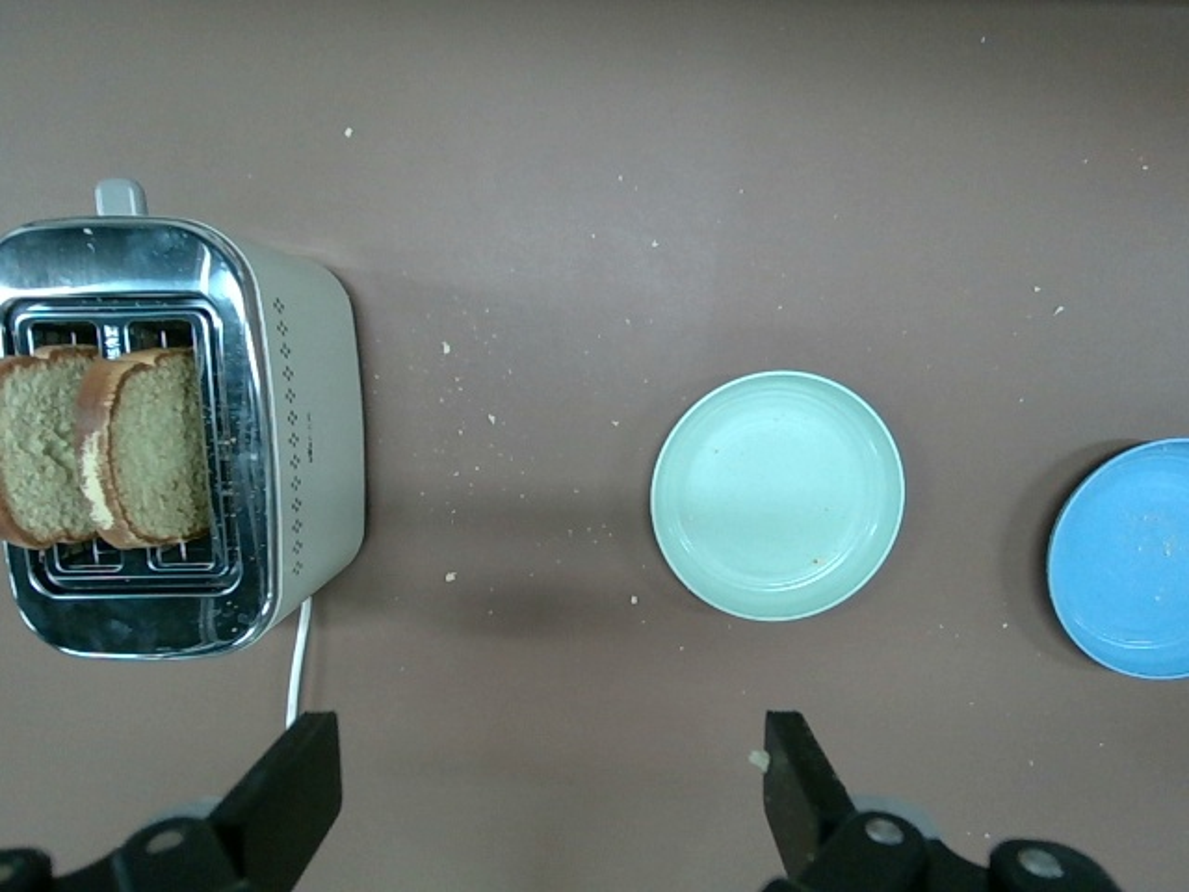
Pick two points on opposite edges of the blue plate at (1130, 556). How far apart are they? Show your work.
Actual span ~ 17.9 cm
Opposite edges: (1117, 454), (1117, 671)
Span in the image = 671 - 454 = 217 px
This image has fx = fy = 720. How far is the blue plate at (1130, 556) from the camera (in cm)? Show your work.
Depth = focal length * actual span / span in the image = 720 * 17.9 / 217 = 59.4 cm
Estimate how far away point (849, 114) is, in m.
0.540
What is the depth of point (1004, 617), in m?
0.595
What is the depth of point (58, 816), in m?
0.615
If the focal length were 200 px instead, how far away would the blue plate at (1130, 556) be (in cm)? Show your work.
Depth = focal length * actual span / span in the image = 200 * 17.9 / 217 = 16.5 cm
